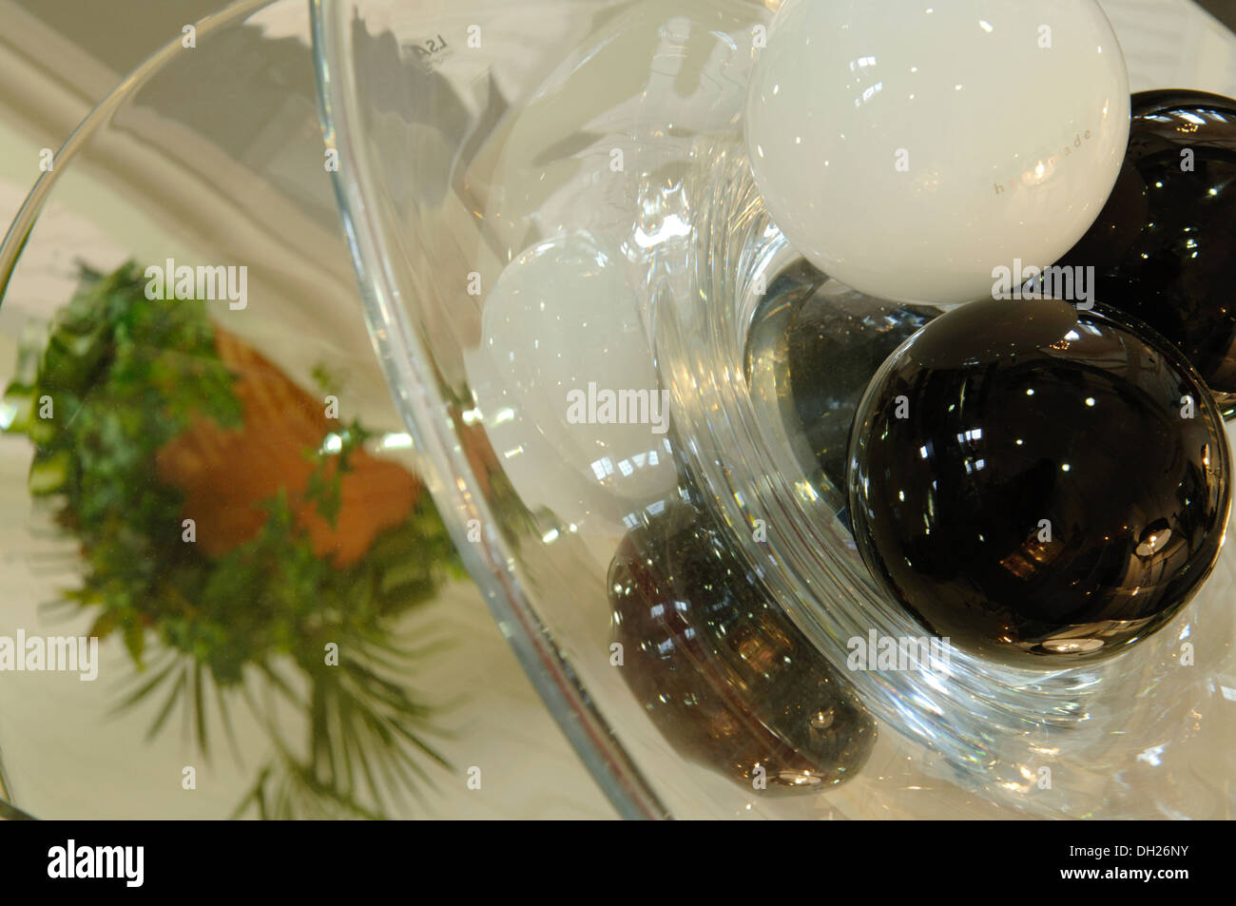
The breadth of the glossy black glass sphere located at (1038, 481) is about 8.0 centimetres.
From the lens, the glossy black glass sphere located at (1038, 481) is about 28.7 centimetres away.
